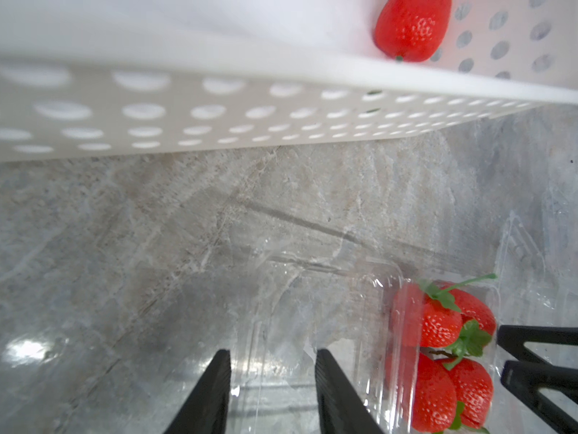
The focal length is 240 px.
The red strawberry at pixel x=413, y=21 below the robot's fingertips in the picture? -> No
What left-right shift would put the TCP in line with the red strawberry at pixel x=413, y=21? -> Right 0.080 m
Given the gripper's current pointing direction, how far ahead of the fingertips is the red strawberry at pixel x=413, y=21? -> Approx. 0.109 m
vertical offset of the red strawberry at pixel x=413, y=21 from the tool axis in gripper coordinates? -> Up 0.121 m
